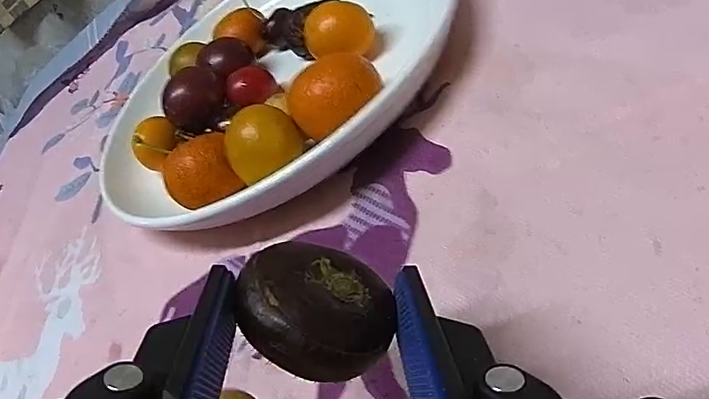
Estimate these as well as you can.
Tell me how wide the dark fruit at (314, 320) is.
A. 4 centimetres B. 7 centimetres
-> A
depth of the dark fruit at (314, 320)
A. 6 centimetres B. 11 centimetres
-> B
